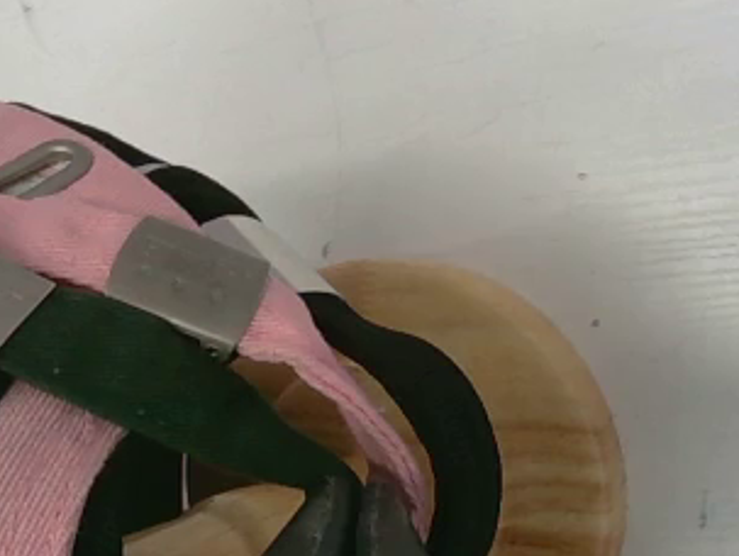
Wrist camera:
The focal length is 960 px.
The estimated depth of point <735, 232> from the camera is 27.7 centimeters.
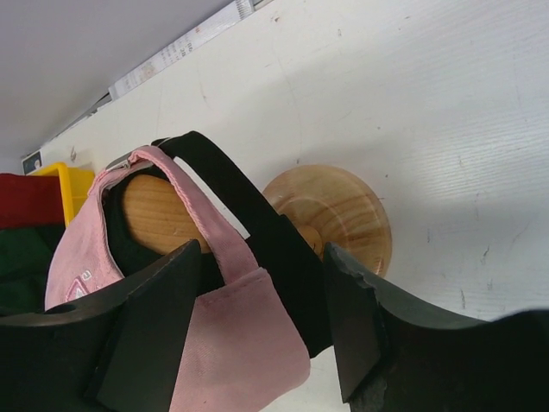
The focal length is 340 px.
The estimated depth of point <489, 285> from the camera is 27.1 centimeters.
